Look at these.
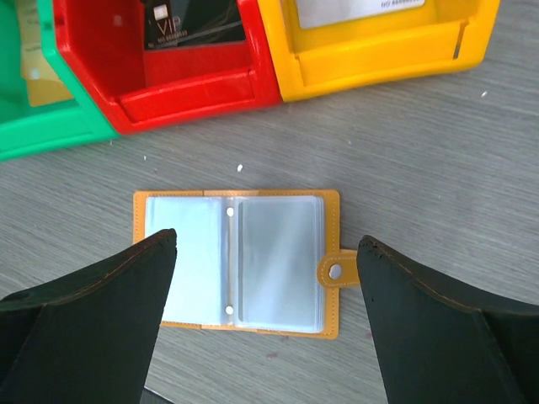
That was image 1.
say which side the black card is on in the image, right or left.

left

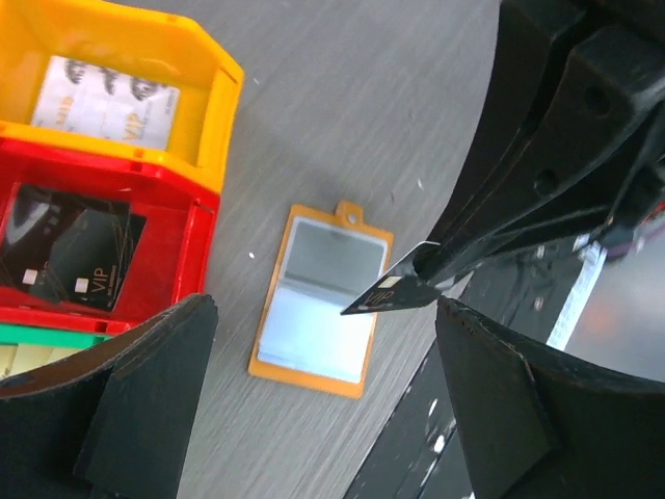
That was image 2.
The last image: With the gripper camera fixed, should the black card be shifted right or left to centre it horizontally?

right

